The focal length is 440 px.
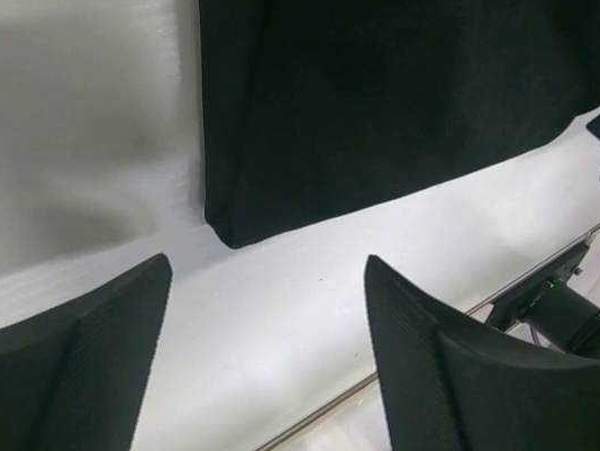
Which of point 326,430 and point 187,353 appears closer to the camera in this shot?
point 187,353

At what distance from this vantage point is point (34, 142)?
0.11 meters

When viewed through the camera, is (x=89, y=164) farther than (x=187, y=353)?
No

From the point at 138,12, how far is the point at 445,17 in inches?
4.38

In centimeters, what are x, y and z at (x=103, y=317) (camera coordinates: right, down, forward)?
(-4.4, 2.1, 9.7)

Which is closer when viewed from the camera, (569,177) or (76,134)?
(76,134)

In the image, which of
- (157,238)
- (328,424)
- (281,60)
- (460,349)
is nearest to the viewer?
(460,349)

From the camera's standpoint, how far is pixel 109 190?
0.13m

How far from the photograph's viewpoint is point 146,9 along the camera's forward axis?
0.11 metres

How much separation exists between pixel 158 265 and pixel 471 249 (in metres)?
0.27

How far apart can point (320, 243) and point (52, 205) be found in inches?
4.94

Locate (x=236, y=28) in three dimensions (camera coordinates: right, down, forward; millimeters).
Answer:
(-18, -55, 120)

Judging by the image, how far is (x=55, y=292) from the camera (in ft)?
0.47

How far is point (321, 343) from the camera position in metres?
0.29

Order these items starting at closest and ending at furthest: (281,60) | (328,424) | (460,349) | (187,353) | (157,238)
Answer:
1. (460,349)
2. (281,60)
3. (157,238)
4. (187,353)
5. (328,424)

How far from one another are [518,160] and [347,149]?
0.18 metres

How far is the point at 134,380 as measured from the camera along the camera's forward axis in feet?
0.39

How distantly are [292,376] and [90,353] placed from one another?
0.710 feet

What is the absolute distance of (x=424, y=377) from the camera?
0.09 m

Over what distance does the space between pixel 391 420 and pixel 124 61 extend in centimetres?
11.9

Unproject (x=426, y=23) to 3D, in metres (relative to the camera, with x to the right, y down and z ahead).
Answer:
(0.046, -0.073, 0.159)

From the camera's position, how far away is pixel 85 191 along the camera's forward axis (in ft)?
0.42

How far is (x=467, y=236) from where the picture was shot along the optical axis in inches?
12.87
